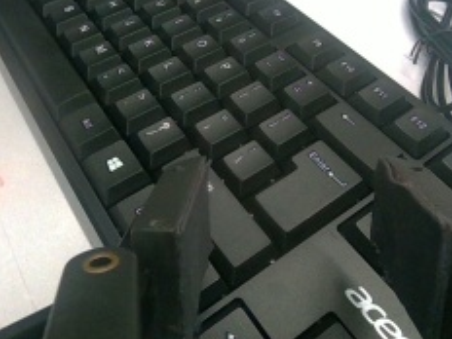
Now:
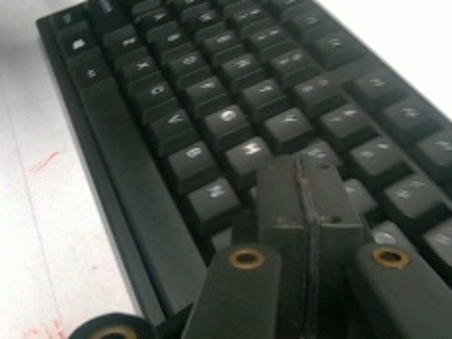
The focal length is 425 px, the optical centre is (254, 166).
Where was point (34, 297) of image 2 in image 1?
out of view
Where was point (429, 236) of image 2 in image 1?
[231, 39]
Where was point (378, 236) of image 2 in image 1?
[196, 41]
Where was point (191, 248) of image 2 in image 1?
[63, 60]
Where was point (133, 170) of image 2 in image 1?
[21, 23]
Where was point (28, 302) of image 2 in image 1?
out of view
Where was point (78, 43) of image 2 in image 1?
out of view
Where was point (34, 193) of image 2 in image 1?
out of view
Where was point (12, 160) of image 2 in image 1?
out of view
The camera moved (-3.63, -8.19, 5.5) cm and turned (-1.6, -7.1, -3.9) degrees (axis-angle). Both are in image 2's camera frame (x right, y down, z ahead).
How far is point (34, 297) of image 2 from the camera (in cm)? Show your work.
Same point in image 1: out of view, so can't triangulate
Depth ~ 14.7 cm
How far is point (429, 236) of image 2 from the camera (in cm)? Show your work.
Same point in image 1: (231, 39)
Lens distortion: small
Without the rotation = (231, 39) rotated by (1.6, 7.1, 3.9) degrees = (293, 26)
Disparity in y = 26 - 236 = -210 px
Pixels from centre = 26 - 166 = -140 px
Depth = (focal length * move down - pixels from centre * move ahead) / disparity = (425 * (-8.19) - (-140) * 5.5) / (-210) = (-3480.75 - (-770)) / (-210) = -2710.75 / (-210) = 12.9 cm
